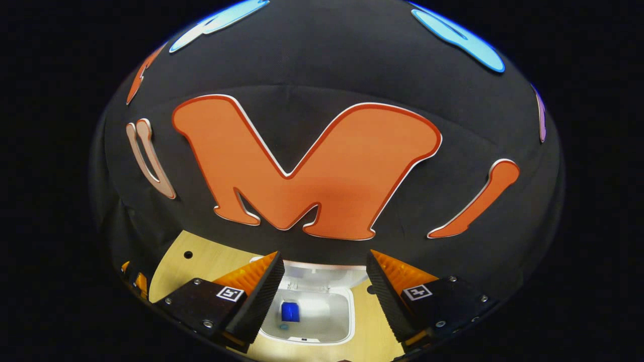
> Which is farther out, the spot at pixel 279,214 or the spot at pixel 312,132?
the spot at pixel 279,214
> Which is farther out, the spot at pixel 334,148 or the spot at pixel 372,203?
the spot at pixel 372,203
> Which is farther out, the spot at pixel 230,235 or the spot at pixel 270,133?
the spot at pixel 230,235
